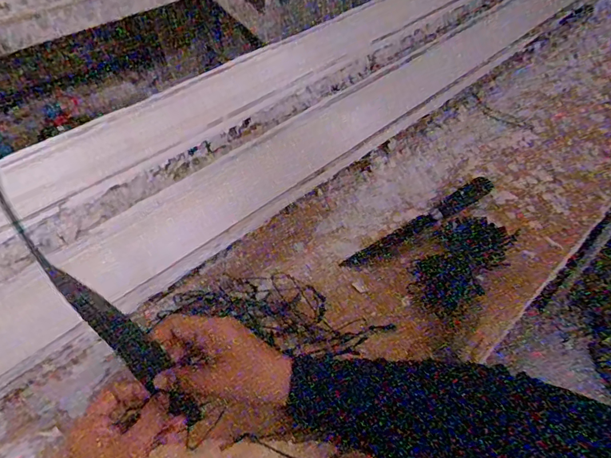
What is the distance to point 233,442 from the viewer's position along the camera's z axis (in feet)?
1.35

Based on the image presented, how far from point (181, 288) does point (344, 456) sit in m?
0.26

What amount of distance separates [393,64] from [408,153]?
0.29 metres

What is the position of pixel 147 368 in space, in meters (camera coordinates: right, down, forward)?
(-0.125, 0.110, 0.350)

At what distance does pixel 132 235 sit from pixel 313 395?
1.144 feet

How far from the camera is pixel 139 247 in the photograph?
0.63m

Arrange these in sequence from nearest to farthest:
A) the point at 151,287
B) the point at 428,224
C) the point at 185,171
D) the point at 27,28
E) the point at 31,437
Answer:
the point at 31,437, the point at 151,287, the point at 428,224, the point at 185,171, the point at 27,28

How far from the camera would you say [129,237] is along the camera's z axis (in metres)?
0.62

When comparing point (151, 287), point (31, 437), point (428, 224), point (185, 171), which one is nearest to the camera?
point (31, 437)

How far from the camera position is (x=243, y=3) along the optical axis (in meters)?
1.65

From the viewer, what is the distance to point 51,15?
3.961 ft

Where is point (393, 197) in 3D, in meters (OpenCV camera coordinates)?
(0.128, -0.046, 0.640)

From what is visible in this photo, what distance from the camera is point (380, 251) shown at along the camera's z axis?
569 mm

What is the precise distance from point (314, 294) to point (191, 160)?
291mm

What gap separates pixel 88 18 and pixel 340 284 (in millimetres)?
1190

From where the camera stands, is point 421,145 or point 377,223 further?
point 421,145

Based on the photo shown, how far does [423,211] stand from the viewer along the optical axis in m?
0.62

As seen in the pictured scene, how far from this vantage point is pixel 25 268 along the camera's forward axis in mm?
550

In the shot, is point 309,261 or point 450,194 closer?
point 309,261

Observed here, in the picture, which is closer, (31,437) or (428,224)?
(31,437)

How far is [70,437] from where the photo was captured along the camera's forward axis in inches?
16.34

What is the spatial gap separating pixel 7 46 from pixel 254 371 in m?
1.22

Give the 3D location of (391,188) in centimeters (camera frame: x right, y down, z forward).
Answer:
(12.6, -6.0, 64.8)
